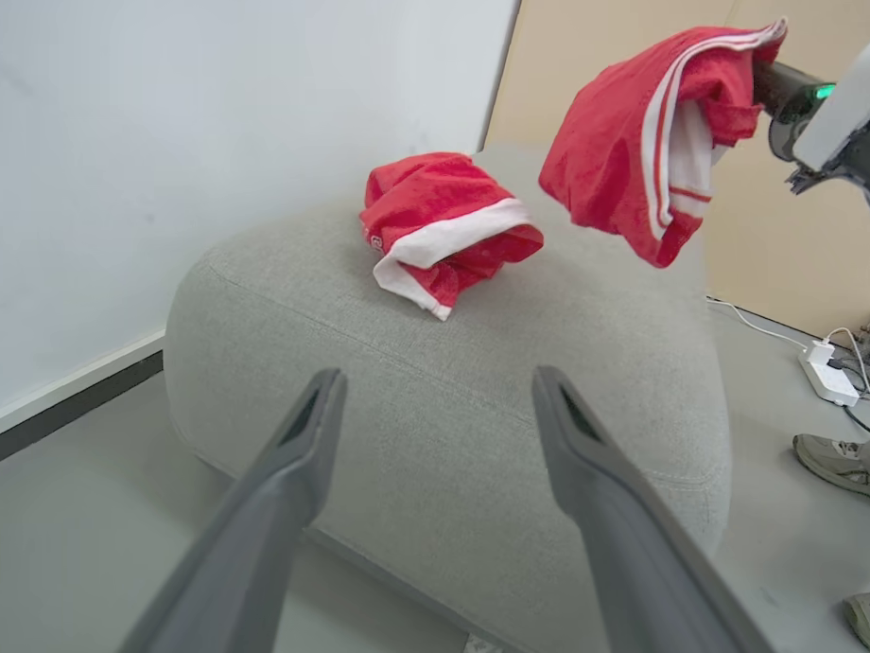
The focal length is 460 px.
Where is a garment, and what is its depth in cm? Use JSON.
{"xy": [449, 228], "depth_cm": 38.0}
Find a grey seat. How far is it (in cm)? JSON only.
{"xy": [441, 515], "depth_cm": 39.0}
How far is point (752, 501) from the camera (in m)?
0.810
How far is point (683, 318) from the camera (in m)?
0.506
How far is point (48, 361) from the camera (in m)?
0.575
